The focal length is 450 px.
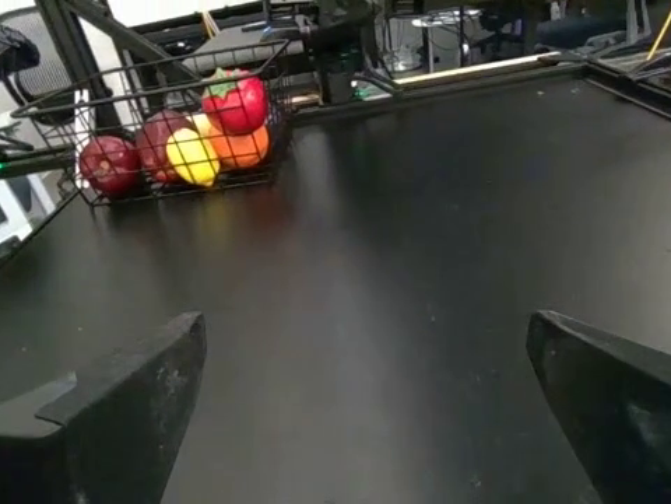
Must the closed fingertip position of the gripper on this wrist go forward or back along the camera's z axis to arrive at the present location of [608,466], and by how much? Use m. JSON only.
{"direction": "back", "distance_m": 0.028}

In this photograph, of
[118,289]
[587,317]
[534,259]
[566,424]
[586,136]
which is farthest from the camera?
[586,136]

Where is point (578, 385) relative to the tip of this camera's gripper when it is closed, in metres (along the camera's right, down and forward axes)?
(0.039, 0.007, -0.020)

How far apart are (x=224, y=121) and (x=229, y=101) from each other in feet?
0.072

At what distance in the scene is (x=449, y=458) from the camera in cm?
22.1

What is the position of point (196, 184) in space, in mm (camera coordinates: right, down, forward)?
(-162, -79, 523)

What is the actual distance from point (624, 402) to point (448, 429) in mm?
169

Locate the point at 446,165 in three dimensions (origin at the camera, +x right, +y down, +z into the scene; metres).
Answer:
(0.119, -0.092, 0.489)

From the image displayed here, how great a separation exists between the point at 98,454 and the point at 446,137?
0.542m

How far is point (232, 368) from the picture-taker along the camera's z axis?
29.1 centimetres

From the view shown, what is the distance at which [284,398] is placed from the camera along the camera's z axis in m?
0.266

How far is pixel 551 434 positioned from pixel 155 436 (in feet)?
0.675

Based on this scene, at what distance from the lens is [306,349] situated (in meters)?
0.295

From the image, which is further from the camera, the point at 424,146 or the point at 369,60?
the point at 369,60

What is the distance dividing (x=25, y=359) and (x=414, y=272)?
296 millimetres

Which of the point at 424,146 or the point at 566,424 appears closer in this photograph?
the point at 566,424

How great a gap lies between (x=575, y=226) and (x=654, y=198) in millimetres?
79

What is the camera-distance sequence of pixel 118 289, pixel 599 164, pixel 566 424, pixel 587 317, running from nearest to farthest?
pixel 566 424, pixel 587 317, pixel 118 289, pixel 599 164

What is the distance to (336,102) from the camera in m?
0.686

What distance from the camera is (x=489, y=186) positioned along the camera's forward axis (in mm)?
436

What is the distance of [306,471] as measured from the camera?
226 millimetres

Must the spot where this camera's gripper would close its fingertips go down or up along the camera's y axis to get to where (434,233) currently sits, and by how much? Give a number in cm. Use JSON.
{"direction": "up", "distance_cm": 3.5}

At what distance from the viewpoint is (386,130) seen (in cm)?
60.7

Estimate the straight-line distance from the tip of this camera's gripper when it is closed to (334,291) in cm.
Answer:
23.2

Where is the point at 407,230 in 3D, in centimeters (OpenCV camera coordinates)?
(6.2, -1.9, 39.5)

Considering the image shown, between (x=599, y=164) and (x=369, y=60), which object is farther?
(x=369, y=60)

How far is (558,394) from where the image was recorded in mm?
95
